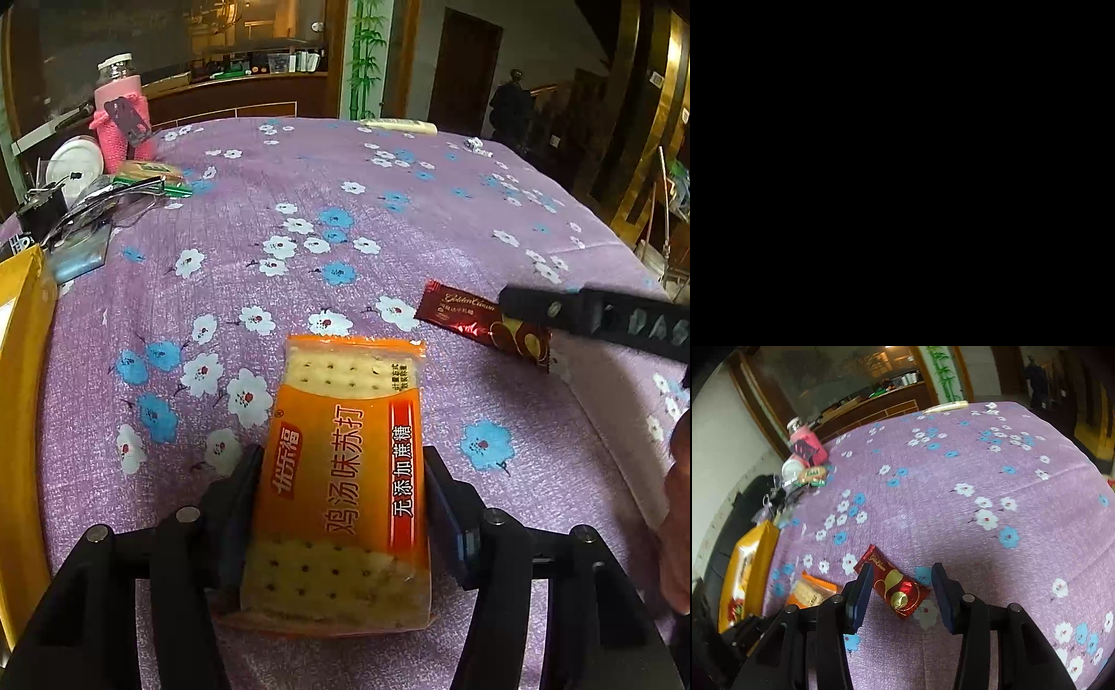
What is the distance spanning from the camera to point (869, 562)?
15.9cm

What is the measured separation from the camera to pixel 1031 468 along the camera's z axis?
161 mm

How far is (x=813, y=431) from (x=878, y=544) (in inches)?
51.65

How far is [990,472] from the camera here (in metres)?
0.186

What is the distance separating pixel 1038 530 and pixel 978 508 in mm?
71

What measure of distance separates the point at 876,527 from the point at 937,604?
11.8 cm

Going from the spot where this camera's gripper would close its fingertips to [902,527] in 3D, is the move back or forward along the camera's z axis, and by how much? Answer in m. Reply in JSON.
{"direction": "forward", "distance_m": 0.052}

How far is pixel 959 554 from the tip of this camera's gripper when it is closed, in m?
0.052

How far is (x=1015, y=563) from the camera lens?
0.373 feet

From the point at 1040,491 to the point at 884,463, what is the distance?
0.861 ft

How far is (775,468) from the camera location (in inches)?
51.80

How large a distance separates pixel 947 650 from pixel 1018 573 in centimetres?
8.4

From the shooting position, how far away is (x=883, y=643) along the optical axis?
0.365 feet

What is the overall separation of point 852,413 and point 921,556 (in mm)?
1152

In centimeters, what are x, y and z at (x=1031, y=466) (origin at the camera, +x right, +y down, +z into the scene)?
(17.9, -8.1, 16.3)

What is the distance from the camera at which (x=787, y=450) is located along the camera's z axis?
4.108 ft

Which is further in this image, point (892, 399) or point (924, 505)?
point (892, 399)

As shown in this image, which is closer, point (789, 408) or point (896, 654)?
point (896, 654)

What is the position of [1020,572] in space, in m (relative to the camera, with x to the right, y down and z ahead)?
(0.100, 0.040, 0.107)

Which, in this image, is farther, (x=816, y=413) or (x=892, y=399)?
(x=816, y=413)

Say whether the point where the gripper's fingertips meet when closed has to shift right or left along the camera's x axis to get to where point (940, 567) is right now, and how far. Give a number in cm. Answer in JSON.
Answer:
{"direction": "right", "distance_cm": 2.5}

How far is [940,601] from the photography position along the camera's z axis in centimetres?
8.6

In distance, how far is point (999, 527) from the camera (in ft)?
0.458

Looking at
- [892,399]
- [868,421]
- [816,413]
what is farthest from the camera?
[816,413]

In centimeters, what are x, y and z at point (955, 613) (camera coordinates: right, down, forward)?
(2.6, 4.4, 6.8)

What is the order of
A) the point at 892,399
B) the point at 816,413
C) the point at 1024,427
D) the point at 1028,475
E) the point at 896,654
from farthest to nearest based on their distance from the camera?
the point at 816,413
the point at 892,399
the point at 1024,427
the point at 1028,475
the point at 896,654

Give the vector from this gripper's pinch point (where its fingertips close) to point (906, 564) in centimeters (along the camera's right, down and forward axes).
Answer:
(0.3, 0.2, 2.4)
